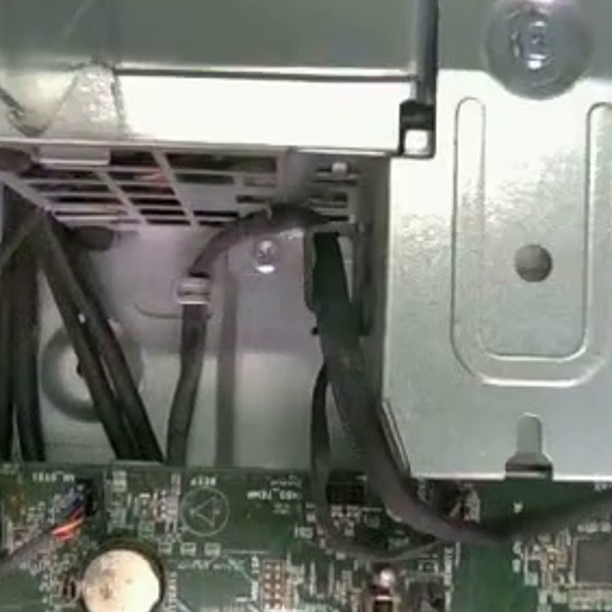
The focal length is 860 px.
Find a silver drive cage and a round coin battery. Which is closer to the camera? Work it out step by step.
Silver drive cage: pixel (537, 159), depth ≈ 14.2 cm
Round coin battery: pixel (120, 584), depth ≈ 21.6 cm
Comparison: 14.2 < 21.6
Closer: silver drive cage
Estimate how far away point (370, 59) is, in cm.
14.1
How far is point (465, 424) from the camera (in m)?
0.14
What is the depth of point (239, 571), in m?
0.22
